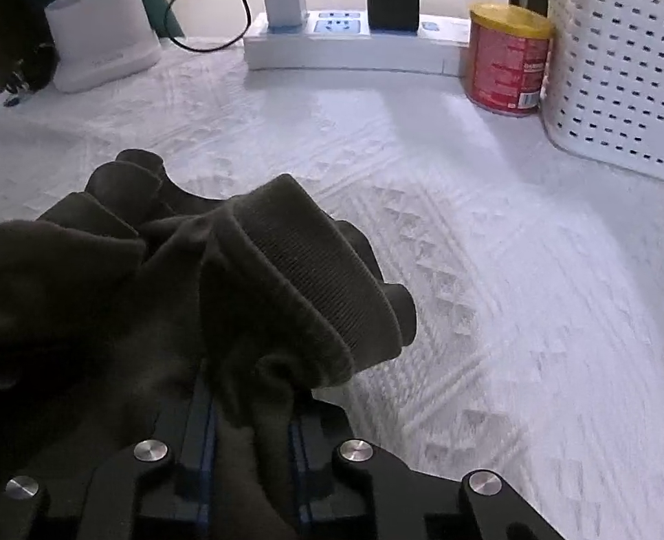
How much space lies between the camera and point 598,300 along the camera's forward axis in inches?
6.01

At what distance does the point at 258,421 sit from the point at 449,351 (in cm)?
7.7

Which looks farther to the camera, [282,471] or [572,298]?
[572,298]

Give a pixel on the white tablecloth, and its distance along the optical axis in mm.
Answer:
[495,291], 158 mm

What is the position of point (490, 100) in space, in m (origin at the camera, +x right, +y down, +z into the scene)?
(0.104, -0.103, 0.239)

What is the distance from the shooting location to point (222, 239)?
94 mm

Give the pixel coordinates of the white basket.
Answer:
(626, 84)

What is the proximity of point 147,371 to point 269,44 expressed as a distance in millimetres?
253

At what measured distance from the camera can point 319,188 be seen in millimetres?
197

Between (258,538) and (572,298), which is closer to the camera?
(258,538)

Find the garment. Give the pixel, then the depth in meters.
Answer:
[117, 291], 0.112 meters

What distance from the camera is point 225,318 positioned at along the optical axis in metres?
0.10

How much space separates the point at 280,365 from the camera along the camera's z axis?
0.308ft

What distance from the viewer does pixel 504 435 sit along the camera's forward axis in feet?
0.40

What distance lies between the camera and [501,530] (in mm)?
58

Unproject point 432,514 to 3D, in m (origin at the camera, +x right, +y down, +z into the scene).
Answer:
(0.020, 0.044, 0.067)

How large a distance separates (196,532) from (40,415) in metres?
0.08

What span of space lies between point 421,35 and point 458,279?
0.19m

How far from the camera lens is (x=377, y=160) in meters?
0.21

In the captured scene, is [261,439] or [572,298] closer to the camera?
[261,439]
